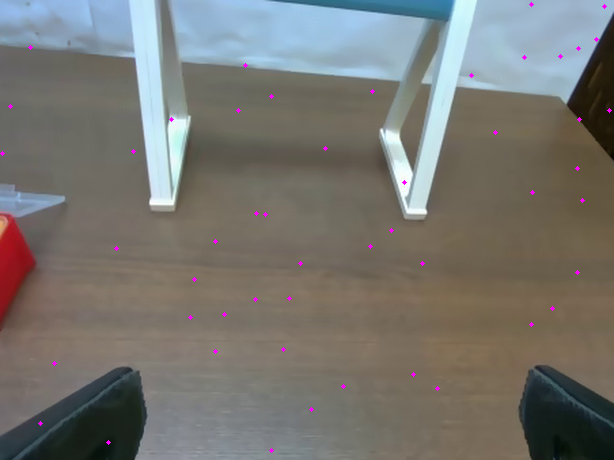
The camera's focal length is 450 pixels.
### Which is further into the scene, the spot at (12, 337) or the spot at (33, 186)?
the spot at (33, 186)

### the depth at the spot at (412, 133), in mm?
647 millimetres

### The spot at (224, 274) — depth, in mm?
440 millimetres

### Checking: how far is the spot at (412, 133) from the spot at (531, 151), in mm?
185 millimetres

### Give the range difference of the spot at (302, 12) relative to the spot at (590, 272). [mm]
188 millimetres

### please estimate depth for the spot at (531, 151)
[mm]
652 millimetres

